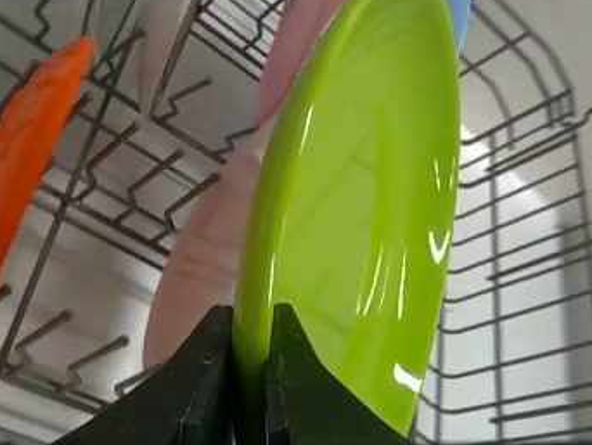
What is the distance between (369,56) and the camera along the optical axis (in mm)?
185

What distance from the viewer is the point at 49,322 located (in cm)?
37.3

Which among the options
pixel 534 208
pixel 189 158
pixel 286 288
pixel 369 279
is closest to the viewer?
pixel 286 288

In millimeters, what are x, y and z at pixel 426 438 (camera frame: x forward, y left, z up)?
(555, -106, -176)

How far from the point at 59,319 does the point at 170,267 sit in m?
0.085

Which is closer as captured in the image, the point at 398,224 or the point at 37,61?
the point at 398,224

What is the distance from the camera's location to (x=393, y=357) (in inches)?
9.21

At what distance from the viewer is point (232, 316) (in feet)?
0.399

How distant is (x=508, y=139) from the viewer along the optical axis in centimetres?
78.7

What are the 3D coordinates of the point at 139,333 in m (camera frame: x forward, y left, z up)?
(0.415, 0.096, -0.068)

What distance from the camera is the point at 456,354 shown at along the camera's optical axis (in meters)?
0.627

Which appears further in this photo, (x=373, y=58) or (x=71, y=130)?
(x=71, y=130)

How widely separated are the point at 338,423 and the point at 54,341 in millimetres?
330

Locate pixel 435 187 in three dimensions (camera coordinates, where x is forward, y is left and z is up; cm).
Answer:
(23.3, -4.7, 1.2)

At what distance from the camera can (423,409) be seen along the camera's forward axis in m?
0.566

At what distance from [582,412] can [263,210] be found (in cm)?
71.0

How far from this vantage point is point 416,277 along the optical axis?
0.237 metres

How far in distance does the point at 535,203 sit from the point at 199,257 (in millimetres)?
626

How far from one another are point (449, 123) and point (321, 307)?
0.249ft

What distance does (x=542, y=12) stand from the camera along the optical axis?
0.653 metres

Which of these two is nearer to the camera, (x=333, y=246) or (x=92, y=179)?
(x=333, y=246)

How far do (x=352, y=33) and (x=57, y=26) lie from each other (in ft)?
1.099

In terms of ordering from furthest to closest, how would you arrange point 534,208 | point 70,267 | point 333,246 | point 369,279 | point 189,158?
point 534,208
point 189,158
point 70,267
point 369,279
point 333,246
